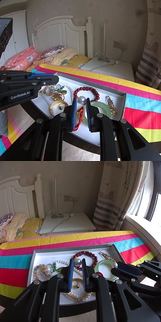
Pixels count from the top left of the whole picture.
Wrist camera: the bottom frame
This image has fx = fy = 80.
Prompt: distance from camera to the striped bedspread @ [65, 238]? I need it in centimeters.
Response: It's roughly 32.8 cm from the lens.

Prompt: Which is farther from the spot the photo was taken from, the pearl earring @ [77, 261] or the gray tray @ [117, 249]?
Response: The gray tray.

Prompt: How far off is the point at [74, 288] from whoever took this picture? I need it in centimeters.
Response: Roughly 17.4 cm.

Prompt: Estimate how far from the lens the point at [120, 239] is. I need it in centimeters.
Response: I'd estimate 35.8 cm.

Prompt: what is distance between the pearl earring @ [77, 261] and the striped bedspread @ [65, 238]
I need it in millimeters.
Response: Around 220 mm.

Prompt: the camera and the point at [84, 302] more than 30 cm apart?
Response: No

